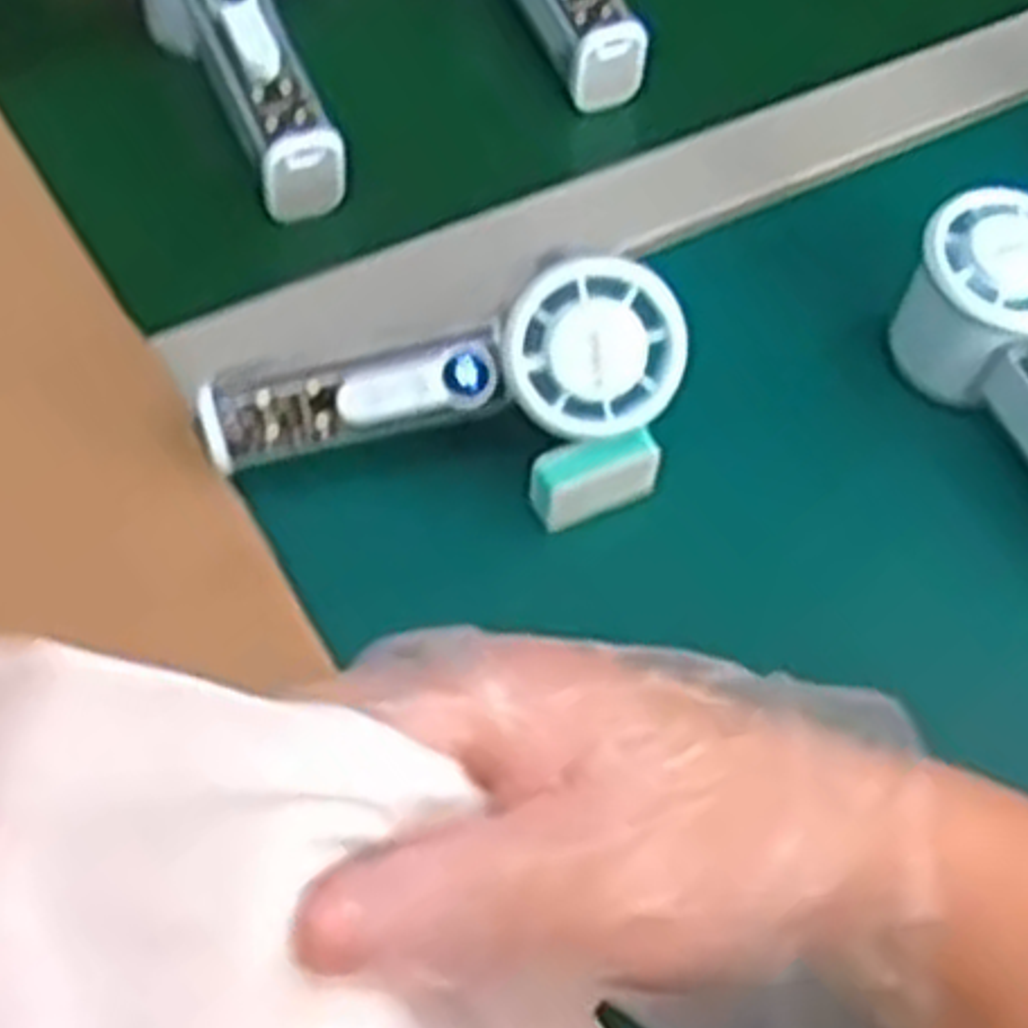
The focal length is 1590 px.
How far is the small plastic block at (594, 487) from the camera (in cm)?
51.6
